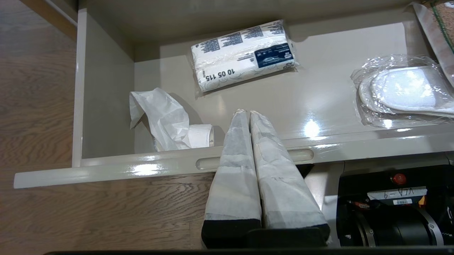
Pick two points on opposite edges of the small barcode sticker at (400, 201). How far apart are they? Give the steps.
Actual size: about 4.5 cm
Endpoints: (393, 202), (412, 201)
Apparent size = sqrt((412 - 393)^2 + (202 - 201)^2) = 19 px
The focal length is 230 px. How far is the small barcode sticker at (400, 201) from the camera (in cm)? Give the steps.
Distance = focal length * actual size / apparent size = 230 * 4.5 / 19 = 54.5 cm
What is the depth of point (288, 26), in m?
0.497
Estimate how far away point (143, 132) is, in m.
0.485
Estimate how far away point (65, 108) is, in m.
0.993
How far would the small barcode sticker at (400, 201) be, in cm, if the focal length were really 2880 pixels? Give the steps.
Distance = focal length * actual size / apparent size = 2880 * 4.5 / 19 = 682.1 cm
